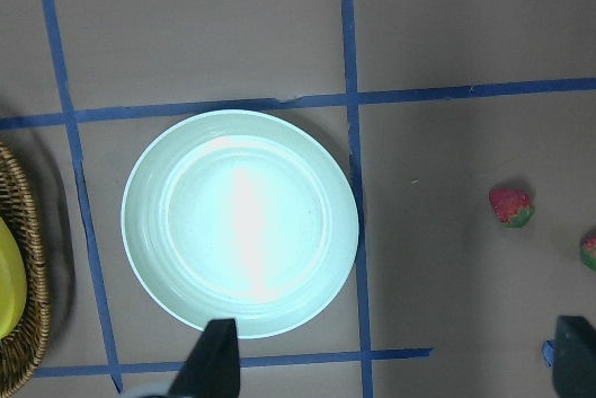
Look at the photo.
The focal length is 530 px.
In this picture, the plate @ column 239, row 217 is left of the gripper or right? left
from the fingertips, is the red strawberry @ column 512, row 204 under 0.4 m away yes
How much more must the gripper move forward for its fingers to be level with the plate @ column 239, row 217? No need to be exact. approximately 29 cm
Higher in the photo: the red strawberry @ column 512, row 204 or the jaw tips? the red strawberry @ column 512, row 204
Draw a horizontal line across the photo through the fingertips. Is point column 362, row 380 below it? yes
